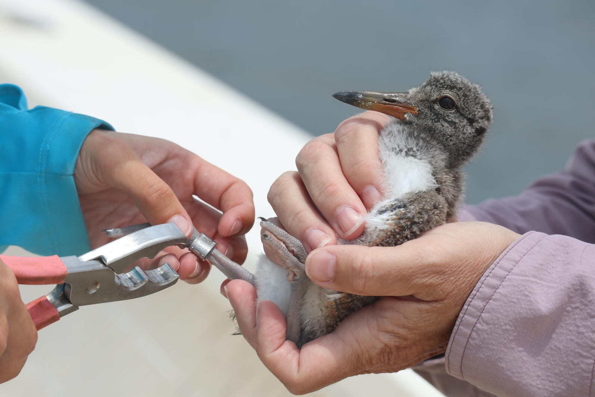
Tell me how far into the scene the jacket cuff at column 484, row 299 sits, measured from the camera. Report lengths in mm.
472
